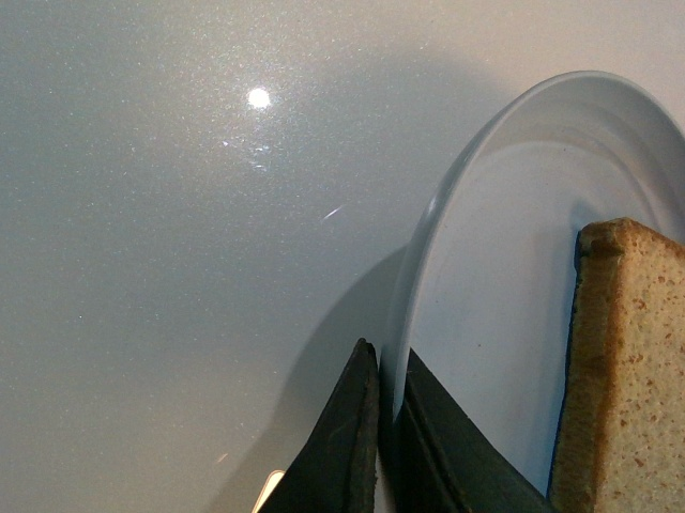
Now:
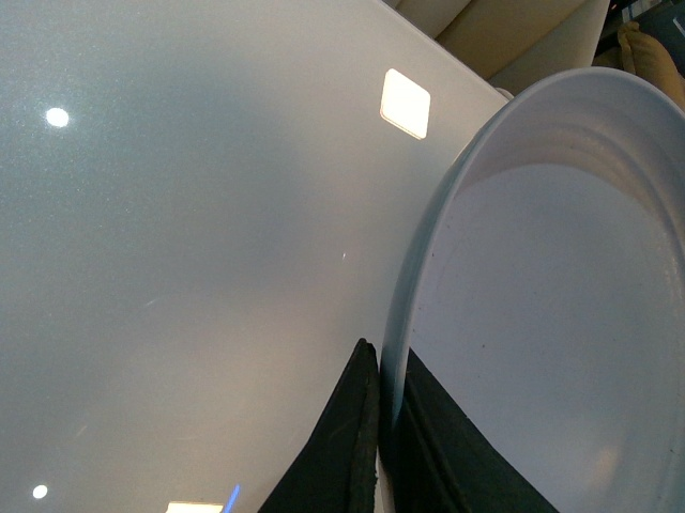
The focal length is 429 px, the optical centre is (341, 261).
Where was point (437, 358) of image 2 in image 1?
moved
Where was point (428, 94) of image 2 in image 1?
out of view
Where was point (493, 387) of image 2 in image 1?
moved
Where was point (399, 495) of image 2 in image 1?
on the gripper
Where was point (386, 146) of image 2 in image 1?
out of view
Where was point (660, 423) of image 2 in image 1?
out of view
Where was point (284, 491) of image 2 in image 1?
on the gripper
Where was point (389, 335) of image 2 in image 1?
on the gripper
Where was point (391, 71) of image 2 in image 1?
out of view
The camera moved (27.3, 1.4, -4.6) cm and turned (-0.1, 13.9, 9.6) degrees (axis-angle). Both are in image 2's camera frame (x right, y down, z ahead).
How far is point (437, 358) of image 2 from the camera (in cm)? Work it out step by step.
In image 1: it moved, so can't triangulate
Depth by eye ≈ 12.0 cm
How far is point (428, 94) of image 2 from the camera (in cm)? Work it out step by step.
In image 1: out of view, so can't triangulate
Depth by eye ≈ 56.9 cm
